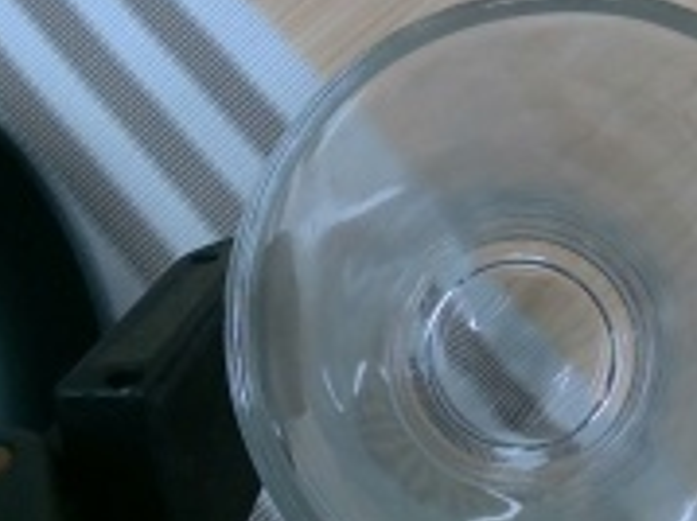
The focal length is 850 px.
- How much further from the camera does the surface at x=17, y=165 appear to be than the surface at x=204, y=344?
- roughly 131 mm
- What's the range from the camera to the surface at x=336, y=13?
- roughly 233 mm
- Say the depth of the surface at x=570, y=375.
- roughly 181 mm
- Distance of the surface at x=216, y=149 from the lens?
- roughly 234 mm
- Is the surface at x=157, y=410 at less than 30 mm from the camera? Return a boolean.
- false
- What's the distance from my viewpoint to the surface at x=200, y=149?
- roughly 235 mm
